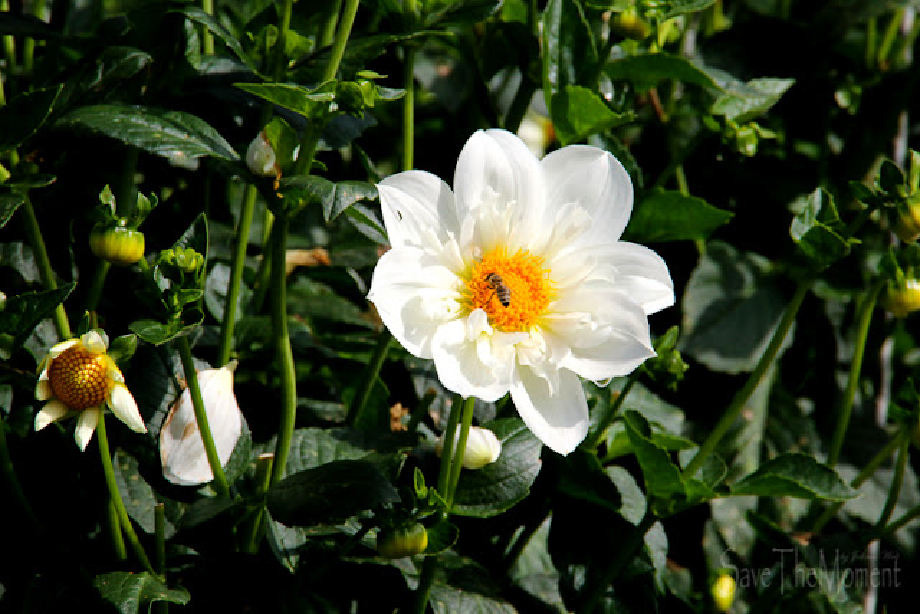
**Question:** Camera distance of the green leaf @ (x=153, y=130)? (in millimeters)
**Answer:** It's 406 millimetres away.

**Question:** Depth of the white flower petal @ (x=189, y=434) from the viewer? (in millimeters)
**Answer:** 412 millimetres from the camera.

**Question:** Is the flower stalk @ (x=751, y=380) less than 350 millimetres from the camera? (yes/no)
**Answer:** no

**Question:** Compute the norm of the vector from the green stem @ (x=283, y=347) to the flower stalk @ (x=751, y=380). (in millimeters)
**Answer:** I get 160 millimetres.

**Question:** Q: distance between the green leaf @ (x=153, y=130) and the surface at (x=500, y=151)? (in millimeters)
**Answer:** I get 106 millimetres.

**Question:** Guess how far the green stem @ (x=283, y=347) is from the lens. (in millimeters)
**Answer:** 413 millimetres from the camera.

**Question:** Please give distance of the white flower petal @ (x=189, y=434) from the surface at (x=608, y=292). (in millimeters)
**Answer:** About 135 millimetres, straight-line.

